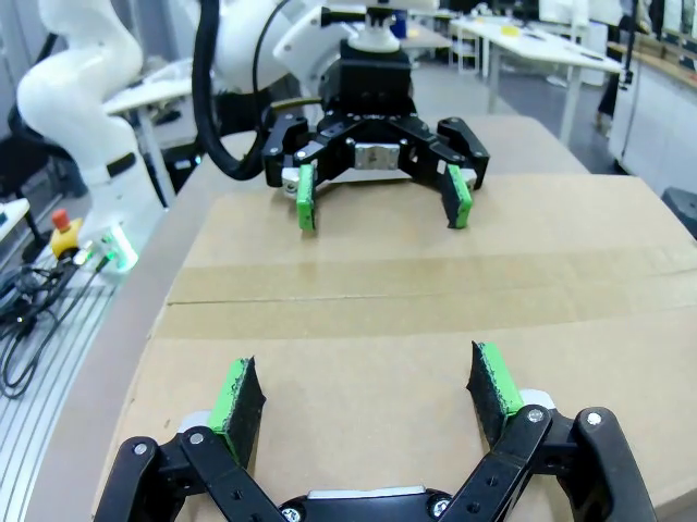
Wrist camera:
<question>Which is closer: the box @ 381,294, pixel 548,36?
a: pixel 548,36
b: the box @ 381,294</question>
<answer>b</answer>
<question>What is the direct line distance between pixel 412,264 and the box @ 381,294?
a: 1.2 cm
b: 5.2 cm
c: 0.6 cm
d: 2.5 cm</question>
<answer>d</answer>
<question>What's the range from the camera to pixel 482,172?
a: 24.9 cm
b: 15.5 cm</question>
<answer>a</answer>
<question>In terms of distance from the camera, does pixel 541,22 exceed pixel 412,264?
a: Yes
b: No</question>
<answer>a</answer>
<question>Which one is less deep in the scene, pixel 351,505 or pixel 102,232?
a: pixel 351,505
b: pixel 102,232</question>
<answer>a</answer>
